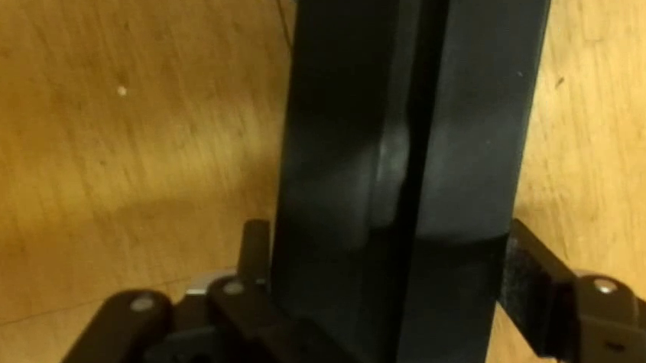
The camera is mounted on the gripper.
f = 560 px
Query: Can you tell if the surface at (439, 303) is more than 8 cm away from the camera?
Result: yes
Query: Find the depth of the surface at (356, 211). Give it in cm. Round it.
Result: Close to 16 cm.
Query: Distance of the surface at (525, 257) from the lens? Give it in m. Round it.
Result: I'd estimate 0.15 m.
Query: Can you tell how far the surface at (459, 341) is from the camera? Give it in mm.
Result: 172 mm.
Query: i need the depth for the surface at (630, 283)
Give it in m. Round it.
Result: Its depth is about 0.20 m.
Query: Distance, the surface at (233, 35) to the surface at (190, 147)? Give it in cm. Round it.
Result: They're about 4 cm apart.
